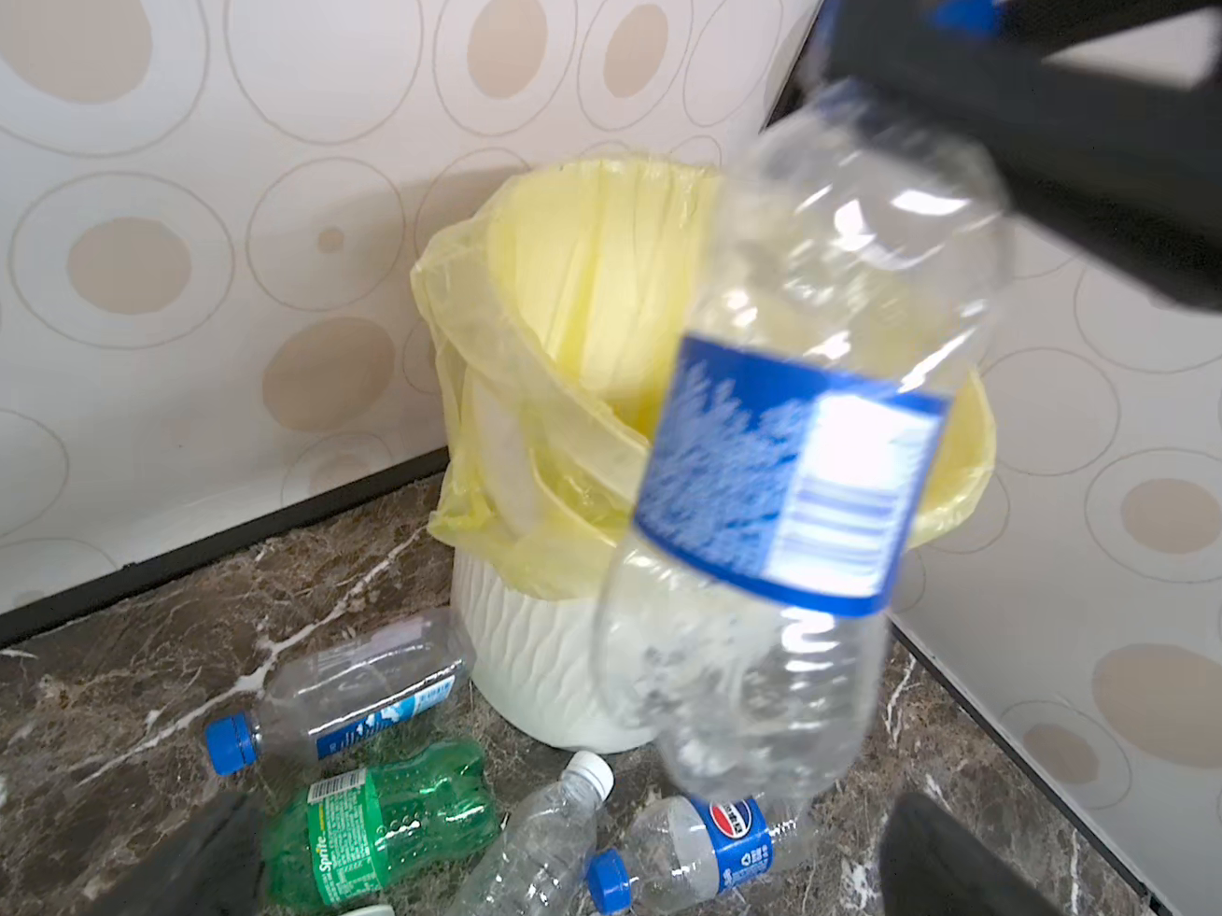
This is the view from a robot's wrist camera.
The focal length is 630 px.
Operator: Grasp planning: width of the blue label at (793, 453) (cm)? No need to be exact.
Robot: 5
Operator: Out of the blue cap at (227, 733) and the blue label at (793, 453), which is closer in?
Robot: blue label
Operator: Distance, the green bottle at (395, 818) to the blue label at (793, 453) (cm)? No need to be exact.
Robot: 33
